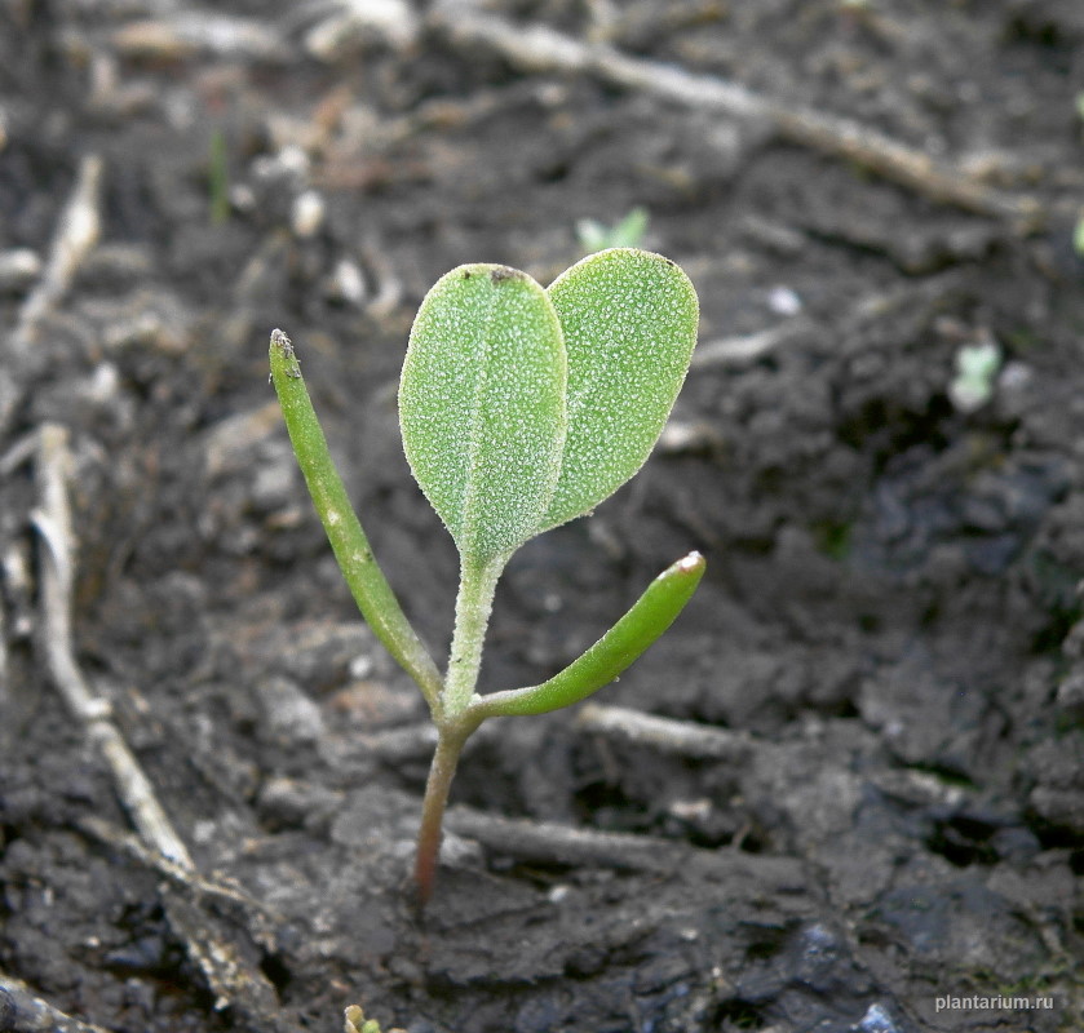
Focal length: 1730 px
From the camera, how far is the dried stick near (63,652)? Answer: ~6.3 cm
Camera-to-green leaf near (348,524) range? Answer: ~5.1 cm
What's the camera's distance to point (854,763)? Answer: ~6.1 cm
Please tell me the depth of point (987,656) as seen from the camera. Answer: ~6.4 cm
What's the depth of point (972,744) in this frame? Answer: ~6.1 cm
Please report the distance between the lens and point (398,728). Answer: ~6.4 cm
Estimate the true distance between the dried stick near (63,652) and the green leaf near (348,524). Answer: ~1.8 cm
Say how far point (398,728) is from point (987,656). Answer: ~2.2 cm
